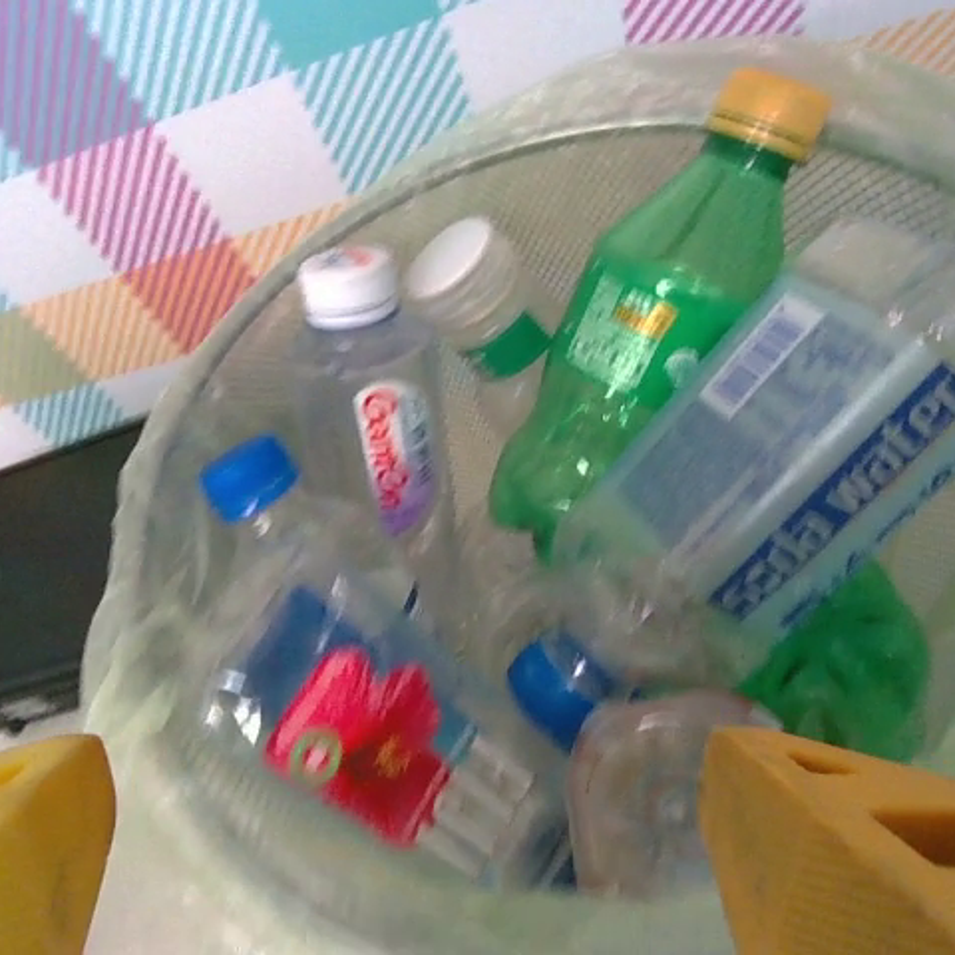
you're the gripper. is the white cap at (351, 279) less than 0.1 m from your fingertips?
No.
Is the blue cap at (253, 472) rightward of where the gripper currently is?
No.
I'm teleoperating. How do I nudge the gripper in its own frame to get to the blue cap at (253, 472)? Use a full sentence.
Measured from the fingertips in the tool frame, the blue cap at (253, 472) lies 0.047 m to the left, 0.036 m down and 0.158 m forward.
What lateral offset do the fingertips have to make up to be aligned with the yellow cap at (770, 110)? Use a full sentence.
To line the gripper up with the yellow cap at (770, 110), it needs to move 0.102 m to the right.
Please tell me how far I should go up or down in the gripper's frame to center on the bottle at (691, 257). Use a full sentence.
The up/down offset of the bottle at (691, 257) from the tool axis, in gripper coordinates, is 0.031 m up.
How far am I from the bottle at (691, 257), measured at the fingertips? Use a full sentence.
The distance from the fingertips to the bottle at (691, 257) is 0.187 m.
